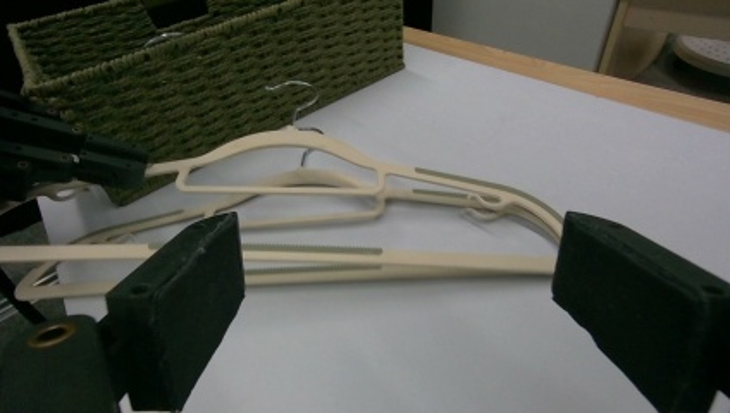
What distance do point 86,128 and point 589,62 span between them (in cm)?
150.9

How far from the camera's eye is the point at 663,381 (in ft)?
0.227

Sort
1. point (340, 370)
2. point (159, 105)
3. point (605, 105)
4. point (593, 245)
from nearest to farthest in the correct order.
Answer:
1. point (593, 245)
2. point (340, 370)
3. point (159, 105)
4. point (605, 105)

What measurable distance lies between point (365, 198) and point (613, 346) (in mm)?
244

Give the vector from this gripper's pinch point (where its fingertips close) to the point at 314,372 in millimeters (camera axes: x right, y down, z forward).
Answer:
(-38, 89, 101)

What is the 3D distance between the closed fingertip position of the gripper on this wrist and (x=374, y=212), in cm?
18.4

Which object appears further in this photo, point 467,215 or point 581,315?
point 467,215

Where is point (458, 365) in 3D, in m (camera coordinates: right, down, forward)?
(0.052, 0.089, 0.207)

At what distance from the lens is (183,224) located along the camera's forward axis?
1.059 ft

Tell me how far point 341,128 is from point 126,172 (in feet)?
0.692

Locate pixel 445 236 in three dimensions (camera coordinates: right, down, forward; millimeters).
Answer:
(59, 23, 276)

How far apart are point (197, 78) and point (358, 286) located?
244mm

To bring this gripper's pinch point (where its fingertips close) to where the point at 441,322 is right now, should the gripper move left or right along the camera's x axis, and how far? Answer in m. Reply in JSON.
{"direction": "right", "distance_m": 0.038}

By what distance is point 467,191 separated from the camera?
1.007ft

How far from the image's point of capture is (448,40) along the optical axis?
602 millimetres

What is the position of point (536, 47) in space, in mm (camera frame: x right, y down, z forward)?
(654, -604, 1413)

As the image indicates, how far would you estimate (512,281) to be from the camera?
0.242 m

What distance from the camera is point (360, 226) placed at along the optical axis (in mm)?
294

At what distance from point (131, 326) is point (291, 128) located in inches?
14.91

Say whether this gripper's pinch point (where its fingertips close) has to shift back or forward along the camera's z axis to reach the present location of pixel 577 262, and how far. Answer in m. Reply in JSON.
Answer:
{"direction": "back", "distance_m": 0.022}

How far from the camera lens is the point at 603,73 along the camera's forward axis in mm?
1306

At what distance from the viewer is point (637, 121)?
1.146 ft

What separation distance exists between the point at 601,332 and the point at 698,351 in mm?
22

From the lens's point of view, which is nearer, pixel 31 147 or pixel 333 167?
pixel 31 147

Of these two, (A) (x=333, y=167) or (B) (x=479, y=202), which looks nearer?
(B) (x=479, y=202)

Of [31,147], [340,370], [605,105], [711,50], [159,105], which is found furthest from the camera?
[711,50]

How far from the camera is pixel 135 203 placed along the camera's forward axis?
353 mm
